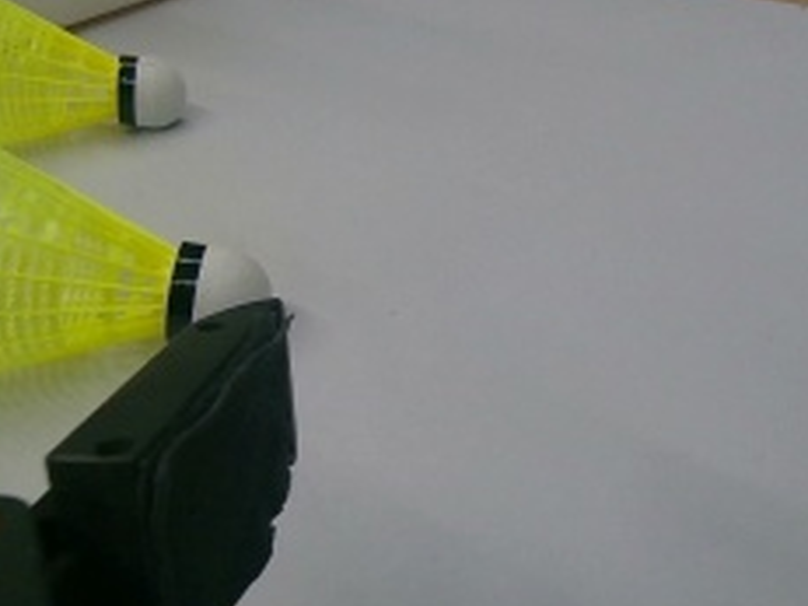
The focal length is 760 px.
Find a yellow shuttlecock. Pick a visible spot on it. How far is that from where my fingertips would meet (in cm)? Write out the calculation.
Where the fingertips would meet: at (566, 334), depth ≈ 11.2 cm
Yellow shuttlecock: at (19, 82), depth ≈ 26.9 cm
Ahead = object depth - fingertip depth = 26.9 - 11.2 = 15.7 cm
Right of the fingertips ≈ -18.2 cm
Down from the fingertips ≈ -8.1 cm
Total distance = √(ahead² + right² + down²) = √(15.7² + (-18.2)² + (-8.1)²) = 25.4 cm
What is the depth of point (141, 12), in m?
0.401
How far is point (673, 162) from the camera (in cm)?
27.8
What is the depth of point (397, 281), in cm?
22.4
